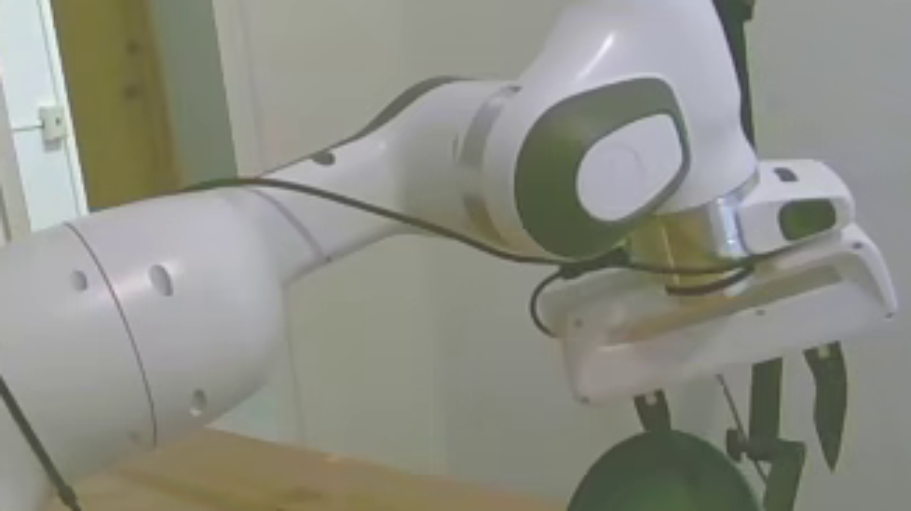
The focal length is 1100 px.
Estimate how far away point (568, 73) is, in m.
0.563
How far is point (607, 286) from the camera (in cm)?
67.1
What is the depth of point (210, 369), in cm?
47.0
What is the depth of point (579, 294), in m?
0.676
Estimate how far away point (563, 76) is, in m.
0.563
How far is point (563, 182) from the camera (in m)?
0.543
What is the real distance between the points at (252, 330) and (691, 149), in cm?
27.1
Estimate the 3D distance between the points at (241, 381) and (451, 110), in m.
0.217
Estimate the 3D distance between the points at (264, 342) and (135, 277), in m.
0.070
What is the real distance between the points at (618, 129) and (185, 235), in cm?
22.7
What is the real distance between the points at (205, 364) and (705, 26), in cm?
32.5
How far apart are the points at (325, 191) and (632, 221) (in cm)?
16.8
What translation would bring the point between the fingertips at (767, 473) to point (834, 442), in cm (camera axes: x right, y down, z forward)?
3.1, -2.4, -2.9
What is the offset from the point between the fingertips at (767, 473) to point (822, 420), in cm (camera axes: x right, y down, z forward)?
2.1, -3.9, -3.5
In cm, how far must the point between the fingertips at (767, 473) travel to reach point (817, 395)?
7.1
